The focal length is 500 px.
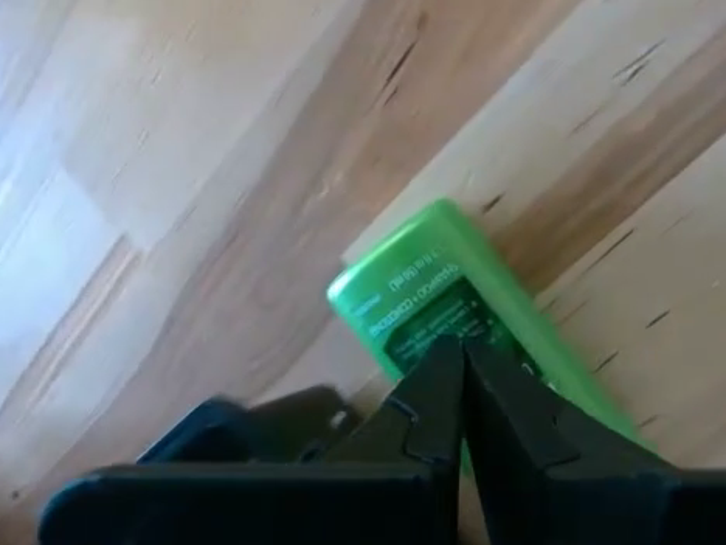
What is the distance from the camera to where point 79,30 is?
0.515 feet

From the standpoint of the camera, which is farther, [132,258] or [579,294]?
[132,258]

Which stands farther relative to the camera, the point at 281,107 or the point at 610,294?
the point at 281,107

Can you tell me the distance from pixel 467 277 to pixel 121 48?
0.122 metres

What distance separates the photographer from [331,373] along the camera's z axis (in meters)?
0.149

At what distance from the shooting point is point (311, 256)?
145 millimetres

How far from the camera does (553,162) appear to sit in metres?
0.118

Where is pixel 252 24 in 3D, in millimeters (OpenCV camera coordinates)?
(-29, -66, 138)

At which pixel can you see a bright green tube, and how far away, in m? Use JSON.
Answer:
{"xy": [418, 297], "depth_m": 0.111}

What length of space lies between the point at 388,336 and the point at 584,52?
0.261ft

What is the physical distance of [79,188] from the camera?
0.168 meters

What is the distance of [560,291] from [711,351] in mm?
38

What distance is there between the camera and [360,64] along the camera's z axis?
130 mm

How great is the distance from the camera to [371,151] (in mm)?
133

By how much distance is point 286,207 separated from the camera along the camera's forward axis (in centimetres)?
14.4

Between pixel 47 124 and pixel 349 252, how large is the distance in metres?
0.107

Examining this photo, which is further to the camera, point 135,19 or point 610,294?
point 135,19

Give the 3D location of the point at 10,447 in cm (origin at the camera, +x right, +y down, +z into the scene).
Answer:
(-13.3, 6.7, 20.3)
